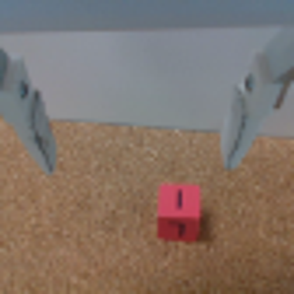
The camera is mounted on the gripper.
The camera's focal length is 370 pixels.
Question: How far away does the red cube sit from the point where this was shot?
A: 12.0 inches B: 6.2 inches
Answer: A

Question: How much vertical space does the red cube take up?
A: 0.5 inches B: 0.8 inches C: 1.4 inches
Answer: C

